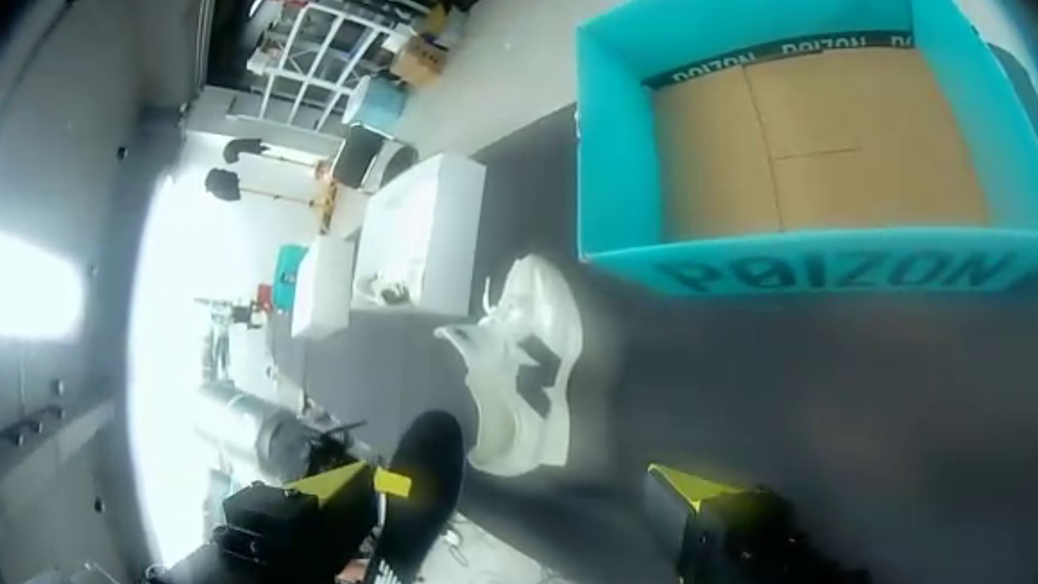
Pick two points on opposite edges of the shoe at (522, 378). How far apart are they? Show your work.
True size: about 22.0 cm
Edges: (501, 299), (546, 465)
Size in pixels = sqrt((546 - 501)^2 + (465 - 299)^2) = 172 px
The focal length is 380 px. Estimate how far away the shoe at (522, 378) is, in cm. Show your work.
Distance from the camera = focal length * true size / size in pixels = 380 * 22.0 / 172 = 48.6 cm
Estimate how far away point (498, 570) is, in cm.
164.7
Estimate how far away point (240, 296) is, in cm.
347.8
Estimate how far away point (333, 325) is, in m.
1.18
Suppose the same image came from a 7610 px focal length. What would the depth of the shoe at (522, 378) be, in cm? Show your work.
Distance from the camera = focal length * true size / size in pixels = 7610 * 22.0 / 172 = 973.4 cm
